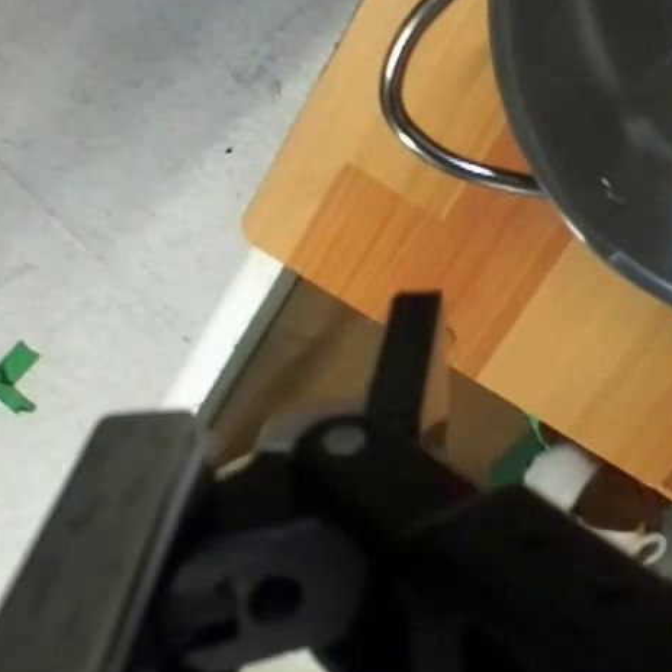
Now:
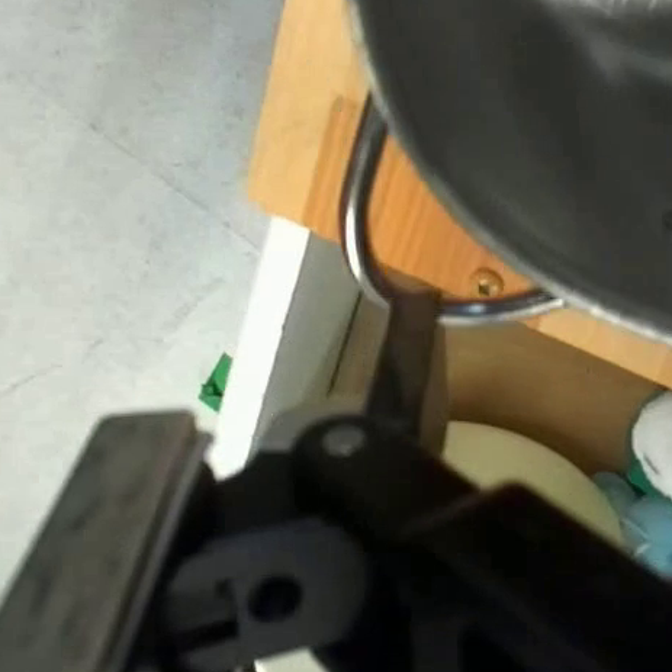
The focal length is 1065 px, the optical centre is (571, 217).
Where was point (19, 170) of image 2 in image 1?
out of view
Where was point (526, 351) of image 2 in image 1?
hidden
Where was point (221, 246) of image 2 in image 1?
[40, 230]
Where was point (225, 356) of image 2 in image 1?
[22, 344]
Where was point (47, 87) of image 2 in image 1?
out of view
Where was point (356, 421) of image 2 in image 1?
on the gripper
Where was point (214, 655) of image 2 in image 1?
on the gripper
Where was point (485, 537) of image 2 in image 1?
on the gripper
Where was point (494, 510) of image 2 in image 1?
on the gripper
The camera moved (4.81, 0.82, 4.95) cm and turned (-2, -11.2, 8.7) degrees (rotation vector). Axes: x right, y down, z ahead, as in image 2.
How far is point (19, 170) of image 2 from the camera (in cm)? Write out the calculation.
In image 1: out of view, so can't triangulate
Depth ~ 102.8 cm
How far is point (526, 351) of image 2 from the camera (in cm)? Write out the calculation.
In image 1: hidden, so can't triangulate
Depth ~ 38.6 cm
